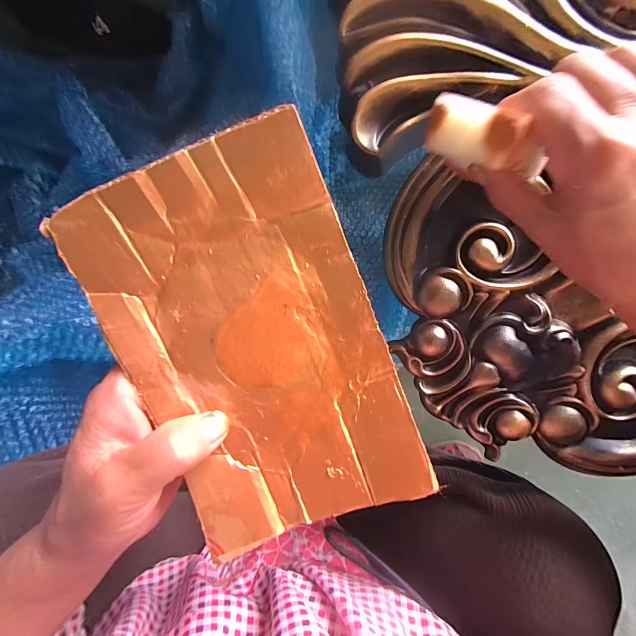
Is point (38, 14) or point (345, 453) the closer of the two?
point (345, 453)

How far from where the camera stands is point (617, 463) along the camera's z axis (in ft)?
0.78

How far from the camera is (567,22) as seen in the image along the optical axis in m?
0.20

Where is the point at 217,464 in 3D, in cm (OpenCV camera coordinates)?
(-4.8, 7.1, 15.7)

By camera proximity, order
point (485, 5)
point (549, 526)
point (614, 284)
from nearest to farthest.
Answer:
point (614, 284) < point (485, 5) < point (549, 526)

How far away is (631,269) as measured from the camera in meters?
0.15

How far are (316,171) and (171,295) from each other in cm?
8.1

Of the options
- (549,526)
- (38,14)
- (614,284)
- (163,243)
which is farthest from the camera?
(38,14)

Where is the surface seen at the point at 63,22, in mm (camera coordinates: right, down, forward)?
(-371, -430, 474)

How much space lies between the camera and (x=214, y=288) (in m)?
0.14

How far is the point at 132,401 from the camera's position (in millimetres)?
147

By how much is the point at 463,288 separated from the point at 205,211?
0.602 feet

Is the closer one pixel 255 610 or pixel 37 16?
pixel 255 610

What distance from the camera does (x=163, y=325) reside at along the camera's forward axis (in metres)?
0.15

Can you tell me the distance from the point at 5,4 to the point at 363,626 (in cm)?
78.7

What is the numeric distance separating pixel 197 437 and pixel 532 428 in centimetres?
23.7

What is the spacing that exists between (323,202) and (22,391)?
41.9 cm

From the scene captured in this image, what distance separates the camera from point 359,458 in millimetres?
154

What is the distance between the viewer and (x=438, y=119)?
0.540ft

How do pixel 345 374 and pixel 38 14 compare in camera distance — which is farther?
pixel 38 14

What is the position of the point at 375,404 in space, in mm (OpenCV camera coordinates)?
(26, 40, 149)

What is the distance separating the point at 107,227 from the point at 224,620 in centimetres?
23.5

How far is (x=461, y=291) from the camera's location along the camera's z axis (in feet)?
0.77
